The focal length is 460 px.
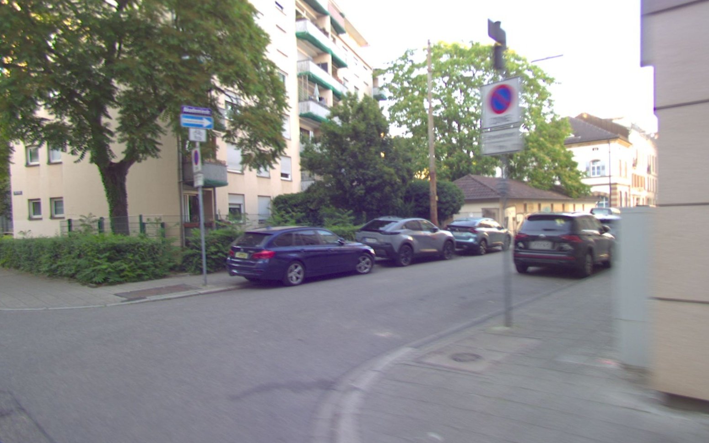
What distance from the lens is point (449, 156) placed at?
157ft

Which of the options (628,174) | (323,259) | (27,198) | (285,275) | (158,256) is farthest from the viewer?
(628,174)

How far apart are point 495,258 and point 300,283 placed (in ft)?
34.6

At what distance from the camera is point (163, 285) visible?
1183 centimetres

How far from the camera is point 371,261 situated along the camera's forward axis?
13428 mm

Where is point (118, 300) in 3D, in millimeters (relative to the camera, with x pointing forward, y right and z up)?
(10031, -5155, -1687)

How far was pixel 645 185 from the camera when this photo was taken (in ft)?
213

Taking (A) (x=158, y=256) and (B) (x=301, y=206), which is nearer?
(A) (x=158, y=256)

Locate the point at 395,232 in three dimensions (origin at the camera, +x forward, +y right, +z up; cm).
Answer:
(1519, 136, -35)

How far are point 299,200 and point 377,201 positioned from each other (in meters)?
8.78

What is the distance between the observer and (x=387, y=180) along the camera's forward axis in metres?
20.1

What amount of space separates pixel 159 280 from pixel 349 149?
10.00m

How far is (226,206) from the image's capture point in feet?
81.2

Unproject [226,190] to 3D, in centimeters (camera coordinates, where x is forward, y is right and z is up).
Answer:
(2480, -689, 163)

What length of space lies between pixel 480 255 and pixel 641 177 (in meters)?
57.1

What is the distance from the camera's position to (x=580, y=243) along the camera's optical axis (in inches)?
430

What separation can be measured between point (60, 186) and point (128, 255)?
1501cm

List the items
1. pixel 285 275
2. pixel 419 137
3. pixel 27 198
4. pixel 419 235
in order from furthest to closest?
pixel 419 137 > pixel 27 198 > pixel 419 235 > pixel 285 275

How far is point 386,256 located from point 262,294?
520 centimetres

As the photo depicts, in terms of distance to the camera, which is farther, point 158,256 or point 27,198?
point 27,198

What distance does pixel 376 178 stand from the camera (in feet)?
66.3

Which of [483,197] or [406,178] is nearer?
[406,178]

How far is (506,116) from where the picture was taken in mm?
5943
